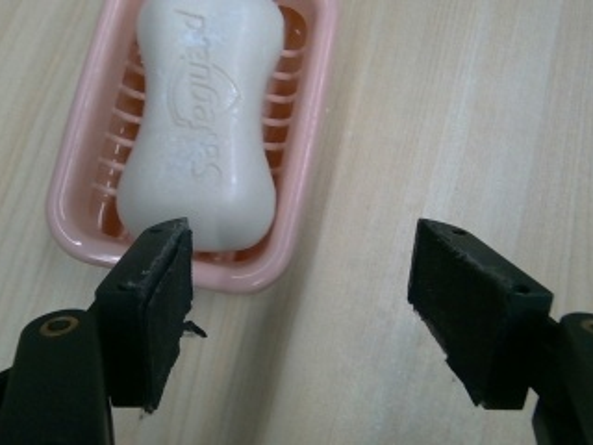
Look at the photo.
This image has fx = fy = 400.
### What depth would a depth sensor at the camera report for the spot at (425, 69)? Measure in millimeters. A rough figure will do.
Its depth is about 182 millimeters.

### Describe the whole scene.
A white bar of soap with embossed lettering sits in a pink ribbed soap dish on a light wood-grain surface. Two black gripper fingers reach in from the lower left and lower right, with the left one close to the dish.

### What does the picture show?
The picture shows a white bar of soap in a pink soap dish on a pale wood-grain surface, with black gripper fingers in the foreground.

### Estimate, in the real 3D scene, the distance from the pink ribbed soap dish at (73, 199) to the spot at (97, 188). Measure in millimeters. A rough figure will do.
About 12 millimeters.

